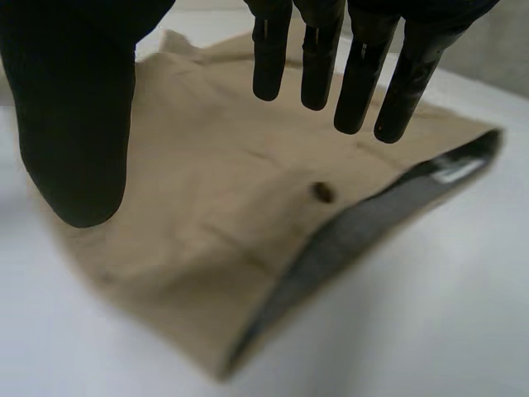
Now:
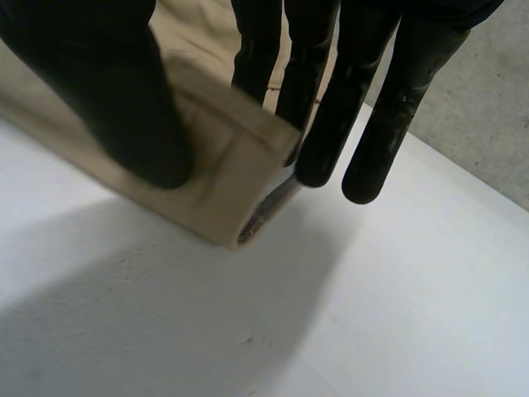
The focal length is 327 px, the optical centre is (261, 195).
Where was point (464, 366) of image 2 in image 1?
out of view
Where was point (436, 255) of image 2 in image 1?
out of view
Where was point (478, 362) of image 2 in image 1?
out of view
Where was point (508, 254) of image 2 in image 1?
out of view
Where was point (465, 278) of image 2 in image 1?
out of view
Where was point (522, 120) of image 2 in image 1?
out of view
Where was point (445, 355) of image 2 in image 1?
out of view
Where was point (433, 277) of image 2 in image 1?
out of view
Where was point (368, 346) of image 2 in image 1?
out of view
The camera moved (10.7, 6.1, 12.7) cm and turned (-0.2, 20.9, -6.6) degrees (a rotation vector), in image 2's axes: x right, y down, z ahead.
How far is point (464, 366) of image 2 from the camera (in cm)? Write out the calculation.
Same point in image 1: out of view, so can't triangulate
Estimated depth ≈ 14.5 cm
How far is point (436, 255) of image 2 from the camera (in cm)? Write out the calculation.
Same point in image 1: out of view, so can't triangulate
Estimated depth ≈ 22.0 cm
